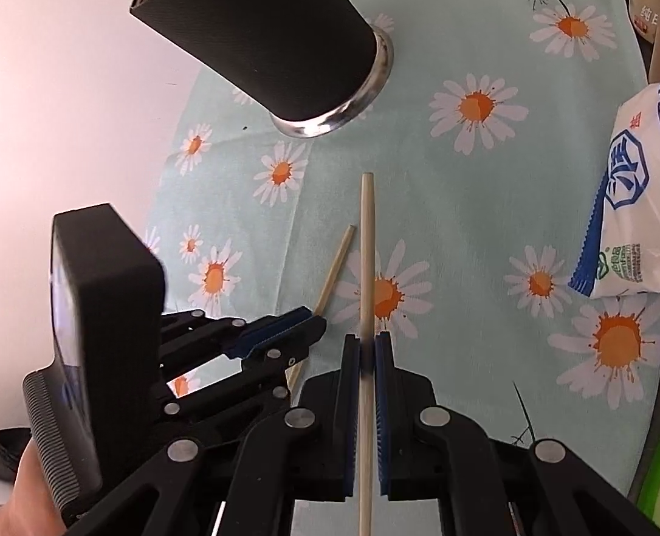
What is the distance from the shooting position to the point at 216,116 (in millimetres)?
360

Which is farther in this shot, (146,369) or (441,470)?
(146,369)

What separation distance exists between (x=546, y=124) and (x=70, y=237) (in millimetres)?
238

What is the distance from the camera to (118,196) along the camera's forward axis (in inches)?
52.50

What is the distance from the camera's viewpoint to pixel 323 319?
0.752 feet

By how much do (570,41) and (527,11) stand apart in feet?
0.146

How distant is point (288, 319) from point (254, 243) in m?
0.086

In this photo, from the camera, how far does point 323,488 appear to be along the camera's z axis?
67 mm

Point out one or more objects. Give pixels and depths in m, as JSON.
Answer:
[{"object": "black cup", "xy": [259, 27], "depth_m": 0.179}]

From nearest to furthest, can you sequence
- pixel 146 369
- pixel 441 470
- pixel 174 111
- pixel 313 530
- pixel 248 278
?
1. pixel 441 470
2. pixel 146 369
3. pixel 313 530
4. pixel 248 278
5. pixel 174 111

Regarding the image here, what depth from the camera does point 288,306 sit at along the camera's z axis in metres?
0.256

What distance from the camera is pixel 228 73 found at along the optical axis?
0.221 metres

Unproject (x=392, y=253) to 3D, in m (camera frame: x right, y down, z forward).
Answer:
(0.037, -0.009, 0.220)

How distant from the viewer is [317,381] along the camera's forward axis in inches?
3.86

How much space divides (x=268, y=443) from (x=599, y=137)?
215 millimetres

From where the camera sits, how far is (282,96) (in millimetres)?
242

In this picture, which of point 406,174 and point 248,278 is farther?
point 248,278

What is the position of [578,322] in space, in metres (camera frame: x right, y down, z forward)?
(0.123, 0.029, 0.155)
